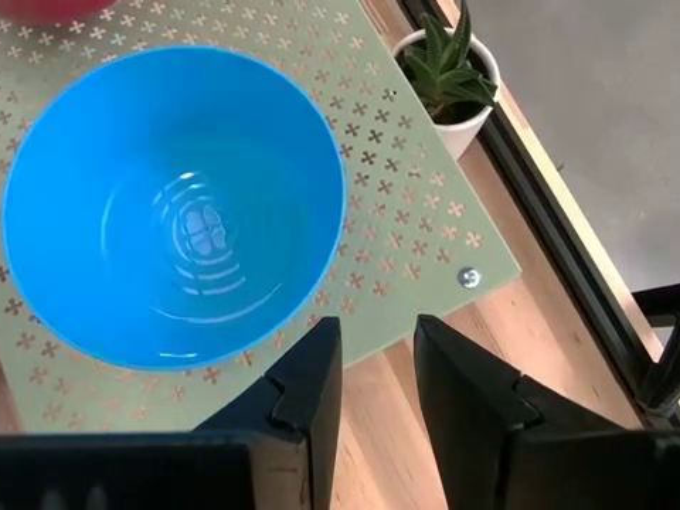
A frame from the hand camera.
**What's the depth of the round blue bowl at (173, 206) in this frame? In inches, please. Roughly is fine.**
8 in

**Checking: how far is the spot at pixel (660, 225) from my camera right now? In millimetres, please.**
1229 mm

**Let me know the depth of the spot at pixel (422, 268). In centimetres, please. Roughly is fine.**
20 cm

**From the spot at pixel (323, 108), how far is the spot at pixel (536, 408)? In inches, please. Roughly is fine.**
7 in

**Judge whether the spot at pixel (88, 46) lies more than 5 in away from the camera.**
Yes

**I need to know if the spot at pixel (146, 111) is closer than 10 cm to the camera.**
No

